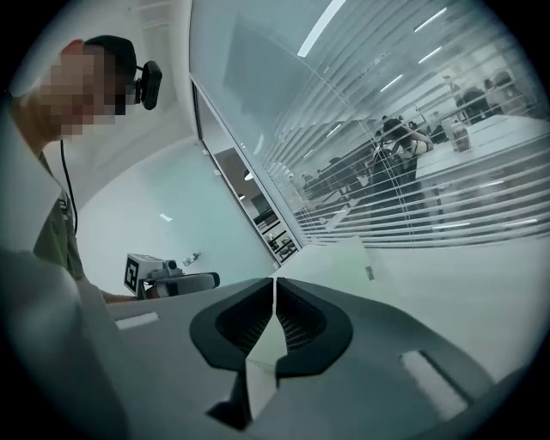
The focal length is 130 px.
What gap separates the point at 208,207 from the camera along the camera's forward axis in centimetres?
136.4

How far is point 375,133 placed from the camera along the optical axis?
206 mm

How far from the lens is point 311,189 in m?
0.461

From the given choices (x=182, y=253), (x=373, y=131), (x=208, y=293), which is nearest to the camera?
(x=208, y=293)

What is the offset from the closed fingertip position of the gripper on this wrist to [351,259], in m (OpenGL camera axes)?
(0.192, -0.056, -0.174)

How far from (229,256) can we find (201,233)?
40.0cm

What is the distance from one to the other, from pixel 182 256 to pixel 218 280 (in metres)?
1.411

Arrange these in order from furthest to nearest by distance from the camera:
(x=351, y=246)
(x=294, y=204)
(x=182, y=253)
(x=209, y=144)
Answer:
(x=209, y=144)
(x=182, y=253)
(x=294, y=204)
(x=351, y=246)

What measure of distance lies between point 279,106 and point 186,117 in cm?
192.2

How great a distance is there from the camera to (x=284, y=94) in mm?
297

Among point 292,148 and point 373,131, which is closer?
point 373,131

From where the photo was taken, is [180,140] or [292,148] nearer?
[292,148]

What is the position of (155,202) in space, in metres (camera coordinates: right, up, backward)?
(-1.364, 0.138, -1.162)

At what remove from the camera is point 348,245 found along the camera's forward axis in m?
0.342

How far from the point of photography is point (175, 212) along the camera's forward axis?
123.4 centimetres

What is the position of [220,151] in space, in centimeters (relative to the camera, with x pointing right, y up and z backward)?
(-75.6, 85.9, -159.2)

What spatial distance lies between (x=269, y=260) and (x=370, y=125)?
5.088 ft

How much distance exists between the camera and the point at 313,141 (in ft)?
1.111

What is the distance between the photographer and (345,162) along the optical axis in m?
0.302

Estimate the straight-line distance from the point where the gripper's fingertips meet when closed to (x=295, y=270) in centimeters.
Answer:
38.6

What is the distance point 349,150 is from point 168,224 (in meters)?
1.669

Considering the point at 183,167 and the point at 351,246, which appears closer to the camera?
the point at 351,246

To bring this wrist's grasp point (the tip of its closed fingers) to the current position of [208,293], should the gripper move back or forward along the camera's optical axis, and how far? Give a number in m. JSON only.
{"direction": "back", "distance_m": 0.035}

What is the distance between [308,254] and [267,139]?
1.622 feet

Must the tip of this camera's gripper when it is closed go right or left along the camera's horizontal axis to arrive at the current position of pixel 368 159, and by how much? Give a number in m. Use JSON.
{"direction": "right", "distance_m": 0.222}

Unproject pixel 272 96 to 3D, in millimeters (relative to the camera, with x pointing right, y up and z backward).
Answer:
(-9, 376, -329)

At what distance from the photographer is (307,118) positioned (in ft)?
1.000
